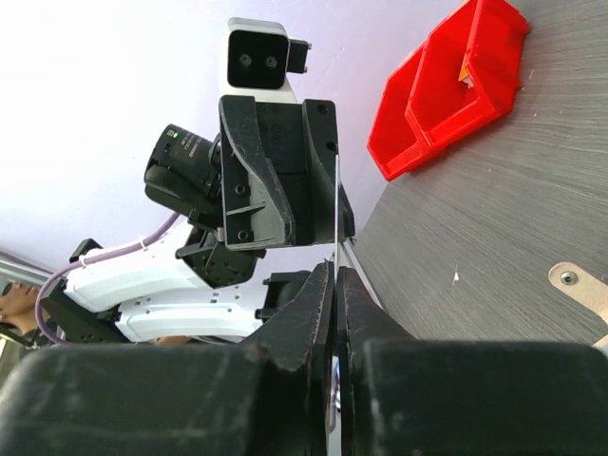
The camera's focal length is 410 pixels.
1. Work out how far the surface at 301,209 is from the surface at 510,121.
about 12.4 inches
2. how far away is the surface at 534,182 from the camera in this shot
about 14.5 inches
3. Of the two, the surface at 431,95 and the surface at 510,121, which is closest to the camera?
the surface at 510,121
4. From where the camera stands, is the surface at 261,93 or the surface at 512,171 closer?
the surface at 261,93
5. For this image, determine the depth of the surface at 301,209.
about 10.5 inches
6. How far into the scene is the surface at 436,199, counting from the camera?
about 21.0 inches
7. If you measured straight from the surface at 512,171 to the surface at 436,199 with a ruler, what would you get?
about 5.3 inches
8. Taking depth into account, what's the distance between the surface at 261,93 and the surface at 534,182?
about 10.3 inches
